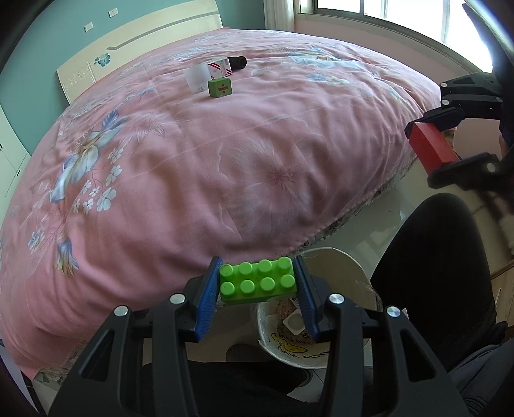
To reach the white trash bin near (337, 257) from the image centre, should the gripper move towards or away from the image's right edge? Towards
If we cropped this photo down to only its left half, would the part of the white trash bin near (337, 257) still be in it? No
